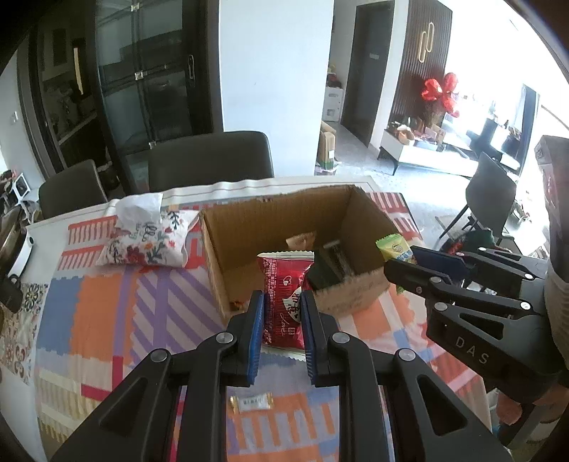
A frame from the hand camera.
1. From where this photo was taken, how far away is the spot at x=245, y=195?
approximately 530 millimetres
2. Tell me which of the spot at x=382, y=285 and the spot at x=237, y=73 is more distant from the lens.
the spot at x=237, y=73
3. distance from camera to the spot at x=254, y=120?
approximately 1127 millimetres
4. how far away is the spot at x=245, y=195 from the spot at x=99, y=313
approximately 433 millimetres
